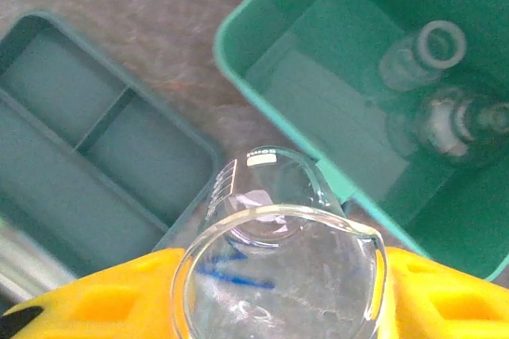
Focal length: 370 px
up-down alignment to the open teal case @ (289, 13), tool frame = Up: 1 inch
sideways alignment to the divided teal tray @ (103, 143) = Left: 6 inches
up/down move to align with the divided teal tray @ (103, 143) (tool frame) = Down: 3 inches
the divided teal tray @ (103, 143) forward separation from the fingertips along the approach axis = 9 inches
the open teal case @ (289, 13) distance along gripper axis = 10 inches
